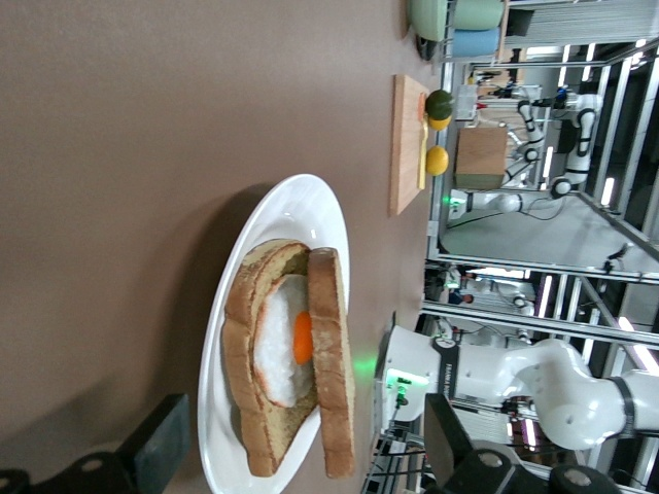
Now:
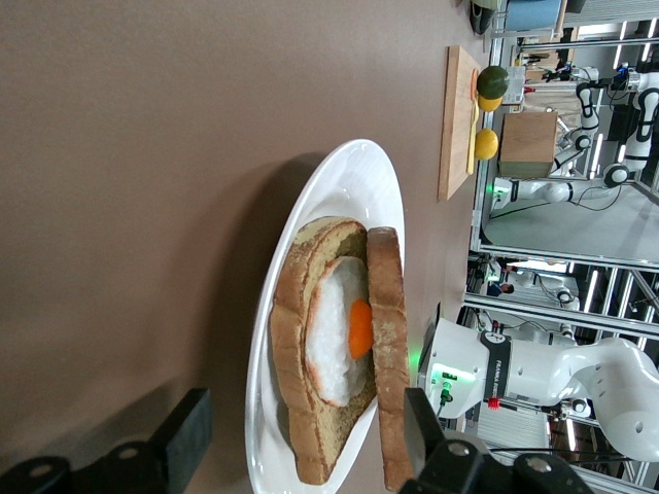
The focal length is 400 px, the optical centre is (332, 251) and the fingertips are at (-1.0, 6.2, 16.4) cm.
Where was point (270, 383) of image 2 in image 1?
[223, 388]
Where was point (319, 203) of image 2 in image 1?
[266, 228]
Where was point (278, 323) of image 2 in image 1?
[229, 335]
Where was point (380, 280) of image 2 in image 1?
[318, 295]
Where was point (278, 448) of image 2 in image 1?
[230, 445]
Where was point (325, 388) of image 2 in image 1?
[272, 390]
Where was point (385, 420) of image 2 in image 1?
[325, 416]
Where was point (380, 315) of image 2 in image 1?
[318, 325]
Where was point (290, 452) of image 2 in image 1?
[243, 449]
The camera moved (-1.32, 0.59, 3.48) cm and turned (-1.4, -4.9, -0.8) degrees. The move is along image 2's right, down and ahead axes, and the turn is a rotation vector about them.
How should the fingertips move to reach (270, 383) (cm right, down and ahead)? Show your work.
Match in image 1: (223, 388)
Lens distortion: small, but the shift is too small to rely on once the turn is undone
Depth ≈ 20.4 cm
Right of the camera = (x − centre x) × depth / focal length = (270 − 332) × 20.4 / 400 = -3.2 cm
Down from the camera = (y − centre y) × depth / focal length = (383 − 251) × 20.4 / 400 = 6.7 cm
Offset = (right, down, depth) − fingertips = (-3.2, 6.7, 20.4) − (-1.0, 6.2, 16.4) = (-2.2, 0.5, 4.0) cm
Between the fingers? no
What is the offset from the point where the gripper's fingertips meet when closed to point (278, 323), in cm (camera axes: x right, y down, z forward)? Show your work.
Match in image 1: (229, 335)
Lens distortion: small
With the camera's turn undone = (229, 335) rotated by (1.4, 4.9, 0.8) degrees = (264, 322)
Shift in x = 264 − 278 = -14 px
Pixels from centre = 264 − 332 = -68 px
Depth = (focal length × move right − pixels from centre × move ahead) / shift = (400 × (-1.32) − (-68) × 3.48) / (-14) = (-528 − (-236.64)) / (-14) = -291.36 / (-14) = 20.8 cm
Right of the camera = (x − centre x) × depth / focal length = (278 − 332) × 20.8 / 400 = -2.8 cm
Down from the camera = (y − centre y) × depth / focal length = (323 − 251) × 20.8 / 400 = 3.7 cm
Offset = (right, down, depth) − fingertips = (-2.8, 3.7, 20.8) − (-1.0, 6.2, 16.4) = (-1.8, -2.5, 4.4) cm
Between the fingers? no
